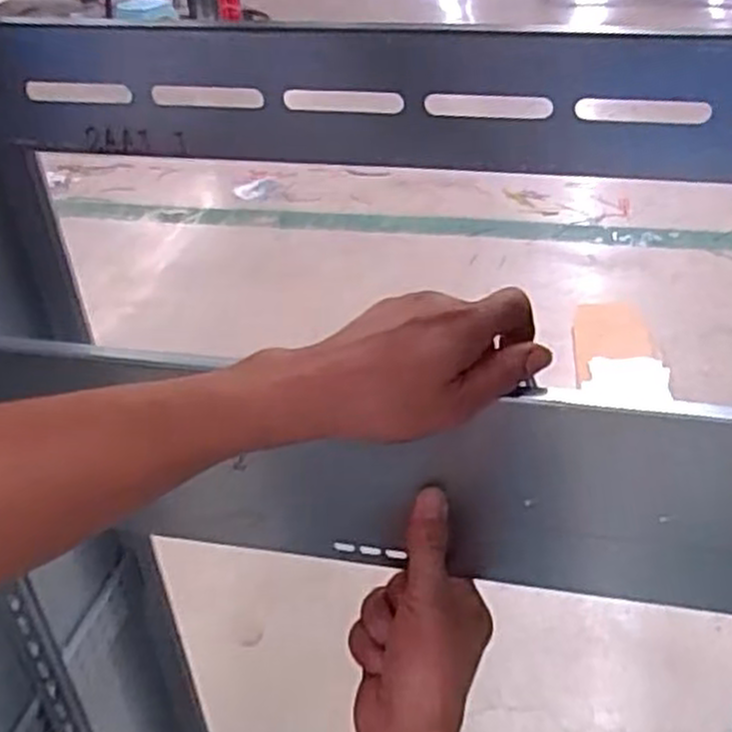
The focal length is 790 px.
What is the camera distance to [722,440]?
437 millimetres

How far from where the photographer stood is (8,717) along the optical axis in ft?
2.613

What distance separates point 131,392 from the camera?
0.438 metres

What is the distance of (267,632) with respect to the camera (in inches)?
72.70

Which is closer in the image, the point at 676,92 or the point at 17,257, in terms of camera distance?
the point at 676,92

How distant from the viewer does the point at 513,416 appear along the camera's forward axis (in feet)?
1.531

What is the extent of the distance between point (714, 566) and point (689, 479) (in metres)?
0.070

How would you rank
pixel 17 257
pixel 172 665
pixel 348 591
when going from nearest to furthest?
1. pixel 17 257
2. pixel 172 665
3. pixel 348 591

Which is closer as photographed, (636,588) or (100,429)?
(100,429)

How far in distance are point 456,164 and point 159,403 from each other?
0.196 m

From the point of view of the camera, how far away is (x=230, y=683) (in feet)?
5.904

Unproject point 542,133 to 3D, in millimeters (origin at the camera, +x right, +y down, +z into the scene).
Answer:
(83, -109, 350)

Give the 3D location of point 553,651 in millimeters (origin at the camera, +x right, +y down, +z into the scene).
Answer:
(390, 560, 1715)

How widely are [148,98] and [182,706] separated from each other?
1.199m

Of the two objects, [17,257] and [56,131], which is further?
[17,257]

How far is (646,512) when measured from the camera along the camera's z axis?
0.479 m

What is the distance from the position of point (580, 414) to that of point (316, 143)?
21.5 cm

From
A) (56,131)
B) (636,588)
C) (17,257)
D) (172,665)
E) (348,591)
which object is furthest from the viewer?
(348,591)

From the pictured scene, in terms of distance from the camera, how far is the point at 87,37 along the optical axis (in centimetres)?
38.0

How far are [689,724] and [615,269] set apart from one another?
4.911ft

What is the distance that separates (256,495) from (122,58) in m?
0.299

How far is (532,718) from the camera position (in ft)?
5.336

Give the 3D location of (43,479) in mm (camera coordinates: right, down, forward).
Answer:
(-156, 50, 424)
